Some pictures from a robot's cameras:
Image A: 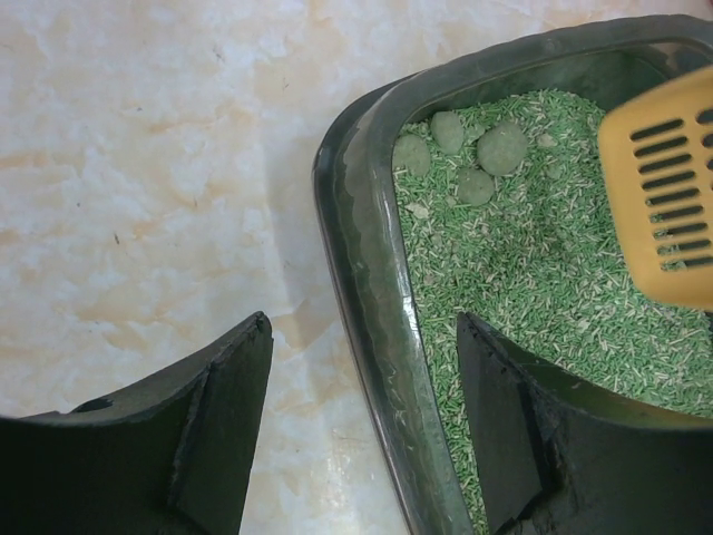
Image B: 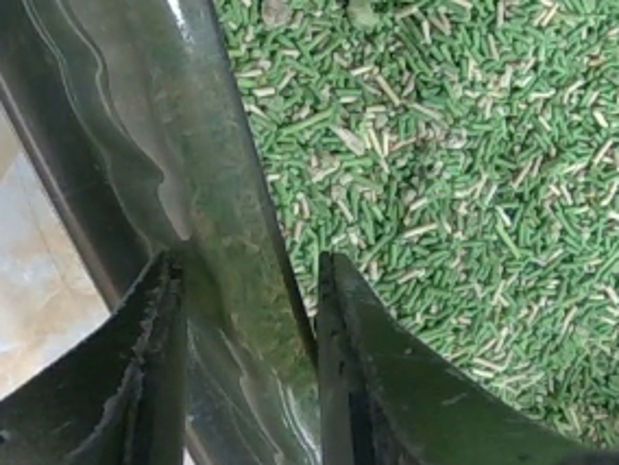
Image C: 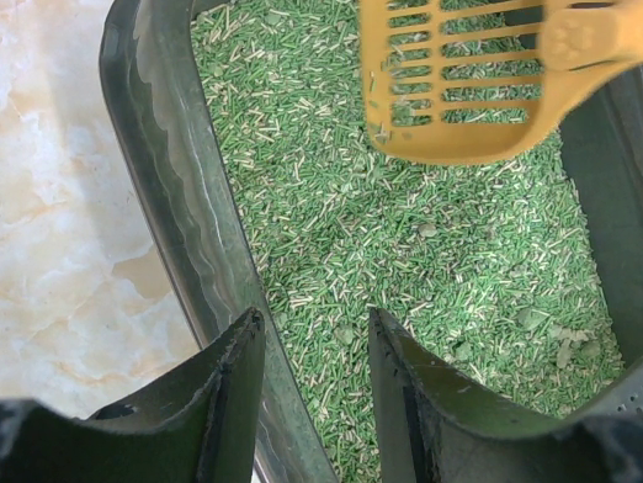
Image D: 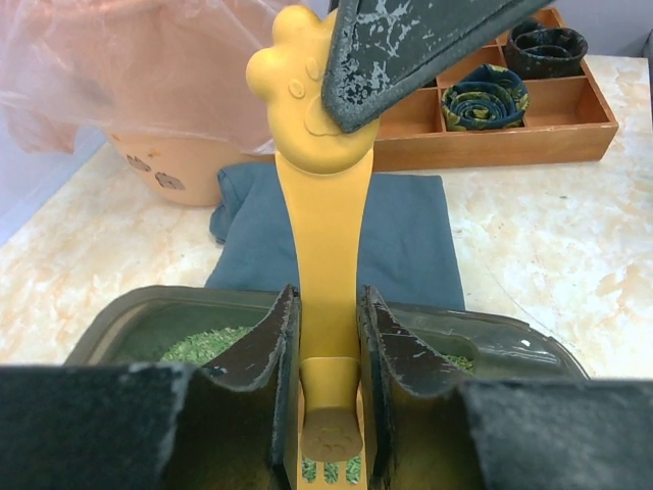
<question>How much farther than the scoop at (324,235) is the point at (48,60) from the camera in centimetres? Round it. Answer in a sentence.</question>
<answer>The depth of the point at (48,60) exceeds that of the scoop at (324,235) by 17 centimetres.</answer>
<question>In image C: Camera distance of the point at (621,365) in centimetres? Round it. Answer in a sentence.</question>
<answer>Judging by eye, the point at (621,365) is 32 centimetres from the camera.</answer>
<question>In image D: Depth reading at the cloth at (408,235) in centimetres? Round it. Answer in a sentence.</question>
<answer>Relative to the camera, the cloth at (408,235) sits at a depth of 39 centimetres.</answer>
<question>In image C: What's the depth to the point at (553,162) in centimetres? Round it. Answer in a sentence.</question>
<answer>The point at (553,162) appears at a camera distance of 31 centimetres.</answer>
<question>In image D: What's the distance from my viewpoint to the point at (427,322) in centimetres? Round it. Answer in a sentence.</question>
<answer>Seen from the camera, the point at (427,322) lies at a depth of 26 centimetres.</answer>
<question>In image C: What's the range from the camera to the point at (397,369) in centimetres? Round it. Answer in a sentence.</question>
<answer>The point at (397,369) appears at a camera distance of 10 centimetres.</answer>
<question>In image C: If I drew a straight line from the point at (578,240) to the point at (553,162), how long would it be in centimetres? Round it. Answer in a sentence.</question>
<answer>The straight-line distance between the point at (578,240) and the point at (553,162) is 5 centimetres.</answer>
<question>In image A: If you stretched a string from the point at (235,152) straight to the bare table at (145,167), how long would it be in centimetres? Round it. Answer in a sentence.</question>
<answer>The distance of the point at (235,152) from the bare table at (145,167) is about 6 centimetres.</answer>
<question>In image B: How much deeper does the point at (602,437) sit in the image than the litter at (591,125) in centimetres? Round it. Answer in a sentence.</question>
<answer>Seen from the camera, the point at (602,437) lies further off than the litter at (591,125) by about 4 centimetres.</answer>
